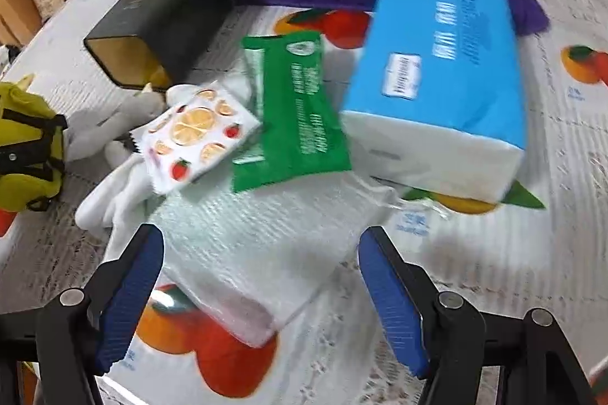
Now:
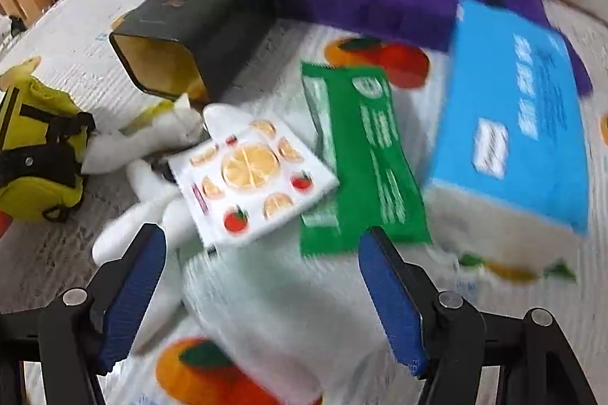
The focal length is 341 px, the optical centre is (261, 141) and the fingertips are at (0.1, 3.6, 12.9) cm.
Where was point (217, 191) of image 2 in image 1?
[166, 149]
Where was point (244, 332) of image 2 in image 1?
[198, 271]
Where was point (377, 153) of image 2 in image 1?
[304, 100]
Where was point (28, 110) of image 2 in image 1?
[10, 114]
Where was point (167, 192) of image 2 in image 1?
[131, 159]
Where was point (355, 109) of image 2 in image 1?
[287, 67]
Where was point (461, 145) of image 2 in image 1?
[373, 79]
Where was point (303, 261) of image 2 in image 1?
[238, 197]
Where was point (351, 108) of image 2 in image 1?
[284, 67]
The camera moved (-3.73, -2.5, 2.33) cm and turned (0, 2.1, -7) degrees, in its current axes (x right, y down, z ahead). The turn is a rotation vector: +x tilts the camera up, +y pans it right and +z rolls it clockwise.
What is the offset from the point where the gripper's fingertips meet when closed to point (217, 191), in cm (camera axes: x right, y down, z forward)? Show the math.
Same point in image 1: (166, 149)
Lens distortion: small
Without the rotation = (166, 149) rotated by (0, -2.1, 7) degrees = (152, 137)
Parallax in x = 152 − 217 = -65 px
Pixels from centre = 152 − 261 = -109 px
Depth = (focal length × move right − pixels from centre × move ahead) / parallax = (341 × (-3.73) − (-109) × 2.33) / (-65) = (-1271.93 − (-253.97)) / (-65) = -1017.96 / (-65) = 15.7 cm
Right of the camera = (x − centre x) × depth / focal length = (217 − 261) × 15.7 / 341 = -2.0 cm
Down from the camera = (y − centre y) × depth / focal length = (191 − 141) × 15.7 / 341 = 2.3 cm
From the fingertips = (right, down, depth) − fingertips = (-2.0, 2.3, 15.7) − (0.1, 3.6, 12.9) = (-2.1, -1.3, 2.8) cm
Between the fingers? no
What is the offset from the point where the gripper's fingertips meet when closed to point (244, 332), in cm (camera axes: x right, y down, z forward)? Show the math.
Same point in image 1: (198, 271)
Lens distortion: large, but it mostly cancels out here
Without the rotation = (198, 271) rotated by (0, -2.1, 7) degrees = (169, 263)
Parallax in x = 169 − 244 = -75 px
Pixels from centre = 169 − 261 = -92 px
Depth = (focal length × move right − pixels from centre × move ahead) / parallax = (341 × (-3.73) − (-92) × 2.33) / (-75) = (-1271.93 − (-214.36)) / (-75) = -1057.57 / (-75) = 14.1 cm
Right of the camera ≈ -0.8 cm
Down from the camera ≈ 8.9 cm
From the fingertips = (right, down, depth) − fingertips = (-0.8, 8.9, 14.1) − (0.1, 3.6, 12.9) = (-0.9, 5.3, 1.2) cm
Between the fingers? no
